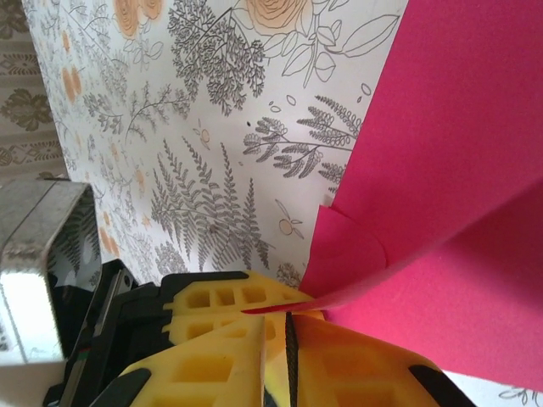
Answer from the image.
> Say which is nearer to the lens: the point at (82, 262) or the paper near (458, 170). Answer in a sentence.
Checking the point at (82, 262) against the paper near (458, 170), the one with less depth is the paper near (458, 170).
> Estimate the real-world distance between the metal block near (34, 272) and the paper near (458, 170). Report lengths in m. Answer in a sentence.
A straight line from the metal block near (34, 272) to the paper near (458, 170) would be 0.116 m long.
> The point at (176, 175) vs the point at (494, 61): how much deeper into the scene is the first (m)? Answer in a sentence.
From the camera, the point at (176, 175) is more distant than the point at (494, 61) by 0.152 m.
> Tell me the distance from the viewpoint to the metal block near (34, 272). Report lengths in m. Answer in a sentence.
From the lens, the metal block near (34, 272) is about 0.083 m away.
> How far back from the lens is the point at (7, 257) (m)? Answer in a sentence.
The distance between the camera and the point at (7, 257) comes out to 0.080 m.
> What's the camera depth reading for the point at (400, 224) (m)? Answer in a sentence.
The point at (400, 224) sits 0.110 m from the camera.
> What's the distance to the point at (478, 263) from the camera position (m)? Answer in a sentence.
The distance between the lens and the point at (478, 263) is 0.093 m.
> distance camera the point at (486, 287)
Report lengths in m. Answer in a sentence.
In camera coordinates, the point at (486, 287) has a depth of 0.093 m.
